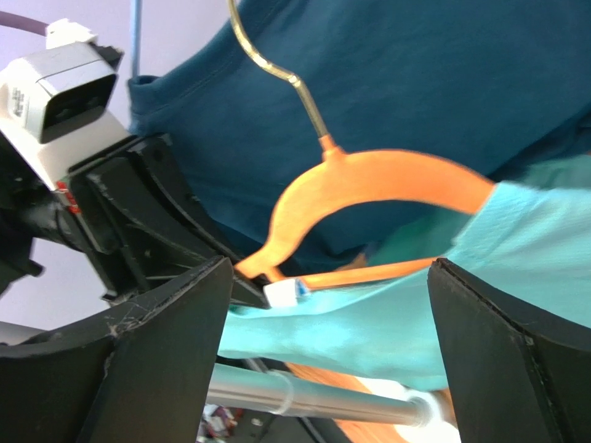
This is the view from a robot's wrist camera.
Please report the distance between the lens and the teal shirt at column 586, row 249. Use cm. Answer: Seen from the camera, the teal shirt at column 586, row 249 lies at a depth of 15.3cm.
how far is it the surface at column 375, row 95 to the surface at column 281, row 423
Use cm. Answer: The direct distance between the surface at column 375, row 95 and the surface at column 281, row 423 works out to 48.6cm.
Which is at less depth: the surface at column 281, row 423 or the surface at column 482, row 82? Answer: Of the surface at column 281, row 423 and the surface at column 482, row 82, the camera is closer to the surface at column 482, row 82.
Pick the nearer of the surface at column 343, row 155 and the surface at column 375, row 95. Answer: Of the surface at column 343, row 155 and the surface at column 375, row 95, nearest the camera position is the surface at column 343, row 155.
i need the depth for the surface at column 481, row 237
Use cm. Answer: The surface at column 481, row 237 sits 16.2cm from the camera.
